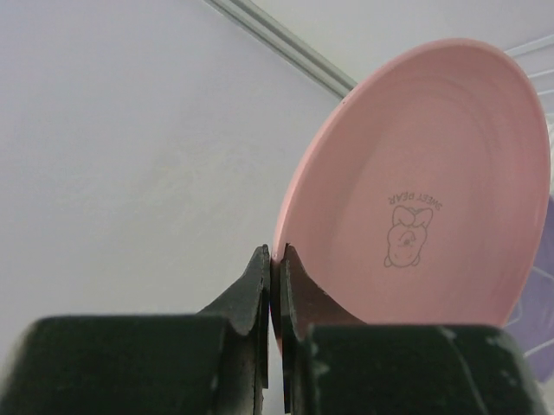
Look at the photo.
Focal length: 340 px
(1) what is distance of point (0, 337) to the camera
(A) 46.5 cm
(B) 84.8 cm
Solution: A
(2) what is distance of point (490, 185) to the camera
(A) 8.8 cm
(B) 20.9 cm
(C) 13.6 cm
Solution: B
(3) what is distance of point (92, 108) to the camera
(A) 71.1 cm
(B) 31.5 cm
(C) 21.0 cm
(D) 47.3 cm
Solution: D
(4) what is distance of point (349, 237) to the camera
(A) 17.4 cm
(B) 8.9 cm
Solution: A
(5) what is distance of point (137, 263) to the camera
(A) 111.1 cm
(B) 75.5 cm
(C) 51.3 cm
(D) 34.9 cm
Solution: C
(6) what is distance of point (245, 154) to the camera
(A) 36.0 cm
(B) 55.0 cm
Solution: B
